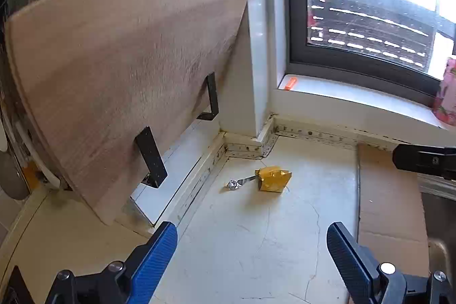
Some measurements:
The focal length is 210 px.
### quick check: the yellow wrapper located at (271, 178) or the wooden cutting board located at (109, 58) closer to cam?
wooden cutting board

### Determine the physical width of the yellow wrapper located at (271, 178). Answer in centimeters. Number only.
6

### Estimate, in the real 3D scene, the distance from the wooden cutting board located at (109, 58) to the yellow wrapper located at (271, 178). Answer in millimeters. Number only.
310

